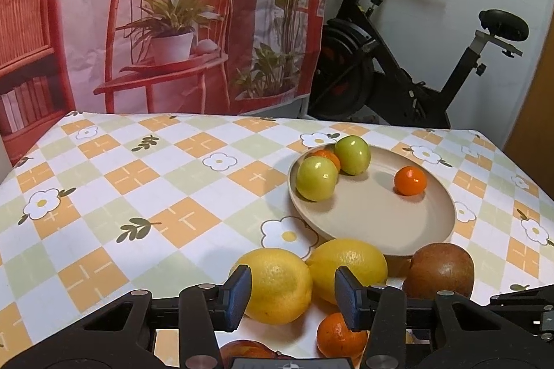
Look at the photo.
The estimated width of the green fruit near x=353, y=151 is 1.6 inches.
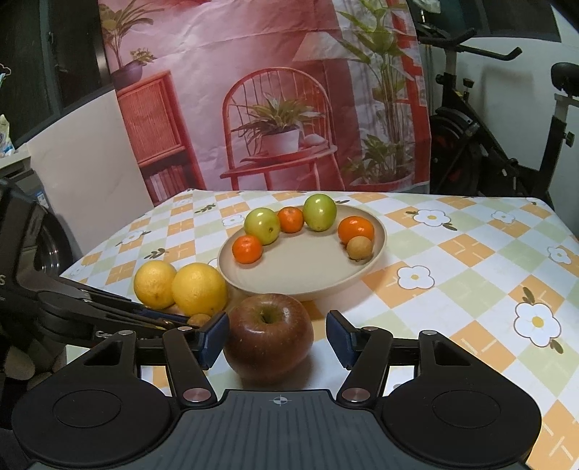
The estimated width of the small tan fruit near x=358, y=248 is 1.1 inches.
